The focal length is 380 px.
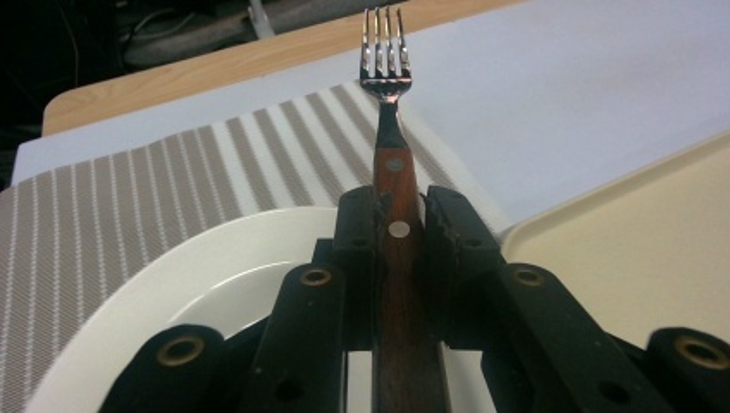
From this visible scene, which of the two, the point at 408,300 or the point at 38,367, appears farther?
the point at 38,367

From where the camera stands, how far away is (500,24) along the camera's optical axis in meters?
0.369

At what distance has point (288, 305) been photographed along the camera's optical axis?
0.064 meters

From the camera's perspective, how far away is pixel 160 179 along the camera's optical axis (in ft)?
0.869

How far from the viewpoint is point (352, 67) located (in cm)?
33.6

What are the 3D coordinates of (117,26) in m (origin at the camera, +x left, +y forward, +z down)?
(1.007, 1.509, -0.736)

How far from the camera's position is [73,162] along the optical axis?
277 millimetres

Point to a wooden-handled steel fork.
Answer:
(388, 104)

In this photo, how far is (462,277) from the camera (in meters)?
0.075

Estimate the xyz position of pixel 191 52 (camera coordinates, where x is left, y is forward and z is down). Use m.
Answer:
(0.664, 1.425, -0.594)

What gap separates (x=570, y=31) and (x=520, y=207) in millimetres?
228

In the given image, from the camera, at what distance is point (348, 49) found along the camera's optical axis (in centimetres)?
38.3

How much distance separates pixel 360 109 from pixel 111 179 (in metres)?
0.191

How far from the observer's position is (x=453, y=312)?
3.04 inches

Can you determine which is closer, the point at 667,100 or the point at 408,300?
the point at 408,300

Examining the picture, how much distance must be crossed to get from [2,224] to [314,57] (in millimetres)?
284

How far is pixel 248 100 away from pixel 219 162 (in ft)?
0.231

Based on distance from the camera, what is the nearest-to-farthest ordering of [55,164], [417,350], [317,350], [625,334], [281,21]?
[317,350], [417,350], [625,334], [55,164], [281,21]
